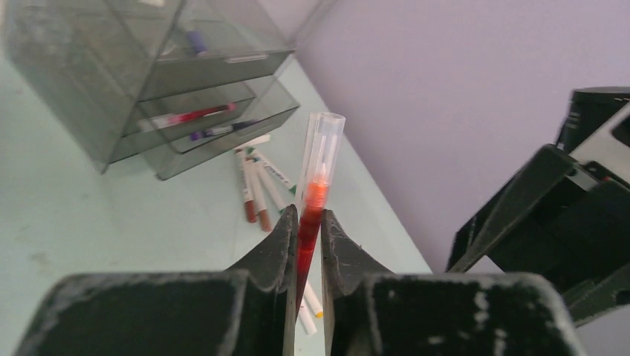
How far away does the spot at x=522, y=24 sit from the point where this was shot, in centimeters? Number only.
57.5
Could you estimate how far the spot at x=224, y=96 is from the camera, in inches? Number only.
17.1
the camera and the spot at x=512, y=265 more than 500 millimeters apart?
No
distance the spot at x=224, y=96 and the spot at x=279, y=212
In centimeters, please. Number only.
18.5
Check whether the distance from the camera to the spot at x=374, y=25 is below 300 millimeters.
No
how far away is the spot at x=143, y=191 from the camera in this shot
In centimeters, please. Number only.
36.3
